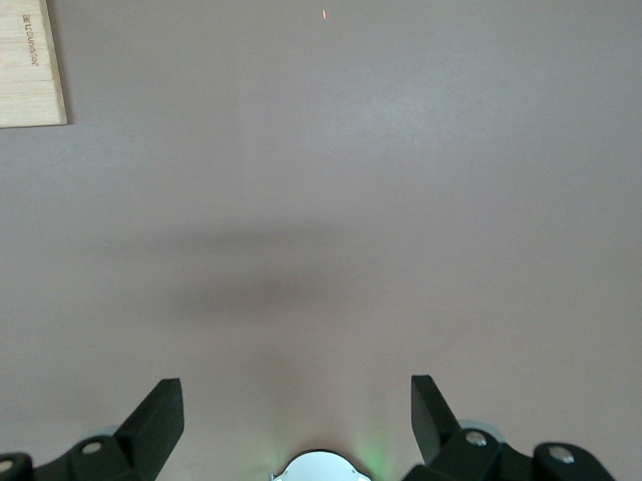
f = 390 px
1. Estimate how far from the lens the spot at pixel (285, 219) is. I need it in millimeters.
633
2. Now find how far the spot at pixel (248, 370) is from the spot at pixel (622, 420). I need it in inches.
26.1
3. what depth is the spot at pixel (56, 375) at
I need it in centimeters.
70.8
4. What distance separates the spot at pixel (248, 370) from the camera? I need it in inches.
27.1
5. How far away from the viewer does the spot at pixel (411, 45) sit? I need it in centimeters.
57.3
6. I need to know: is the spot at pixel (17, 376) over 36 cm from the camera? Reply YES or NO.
YES
